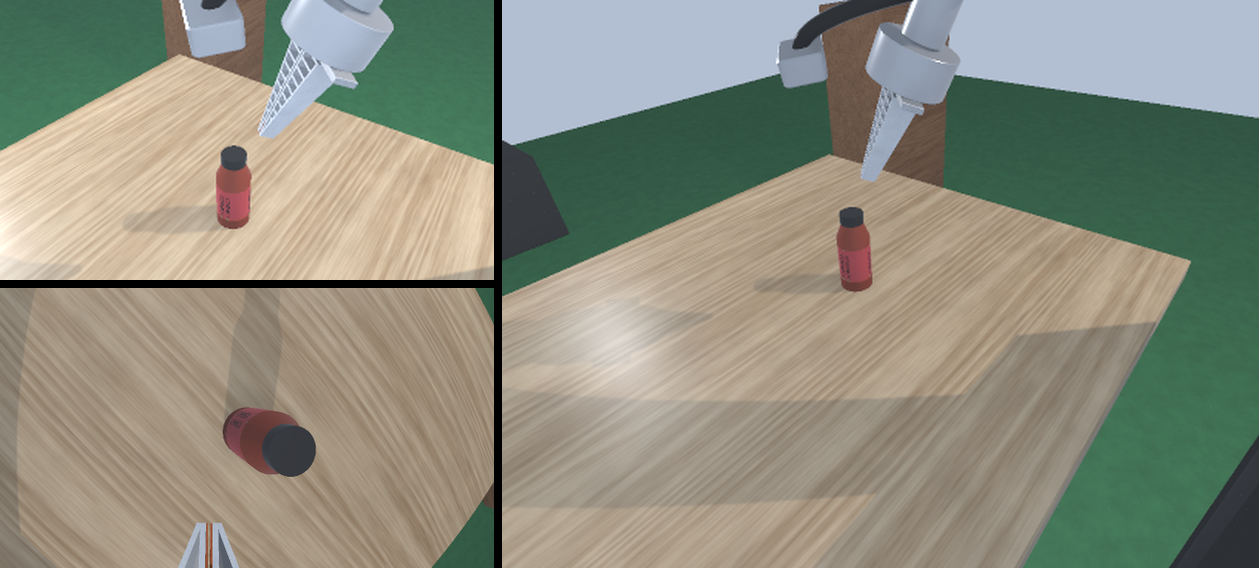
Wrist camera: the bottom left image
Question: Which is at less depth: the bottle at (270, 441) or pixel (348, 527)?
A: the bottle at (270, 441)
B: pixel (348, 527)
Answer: A

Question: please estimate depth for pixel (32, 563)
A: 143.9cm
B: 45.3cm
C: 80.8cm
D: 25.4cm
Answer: D

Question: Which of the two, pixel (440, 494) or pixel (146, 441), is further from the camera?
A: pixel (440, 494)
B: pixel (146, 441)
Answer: A

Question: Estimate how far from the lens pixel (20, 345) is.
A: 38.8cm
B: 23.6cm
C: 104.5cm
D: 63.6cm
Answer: B

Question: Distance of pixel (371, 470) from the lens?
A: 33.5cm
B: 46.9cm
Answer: A

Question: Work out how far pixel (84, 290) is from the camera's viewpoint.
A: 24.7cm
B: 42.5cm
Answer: A

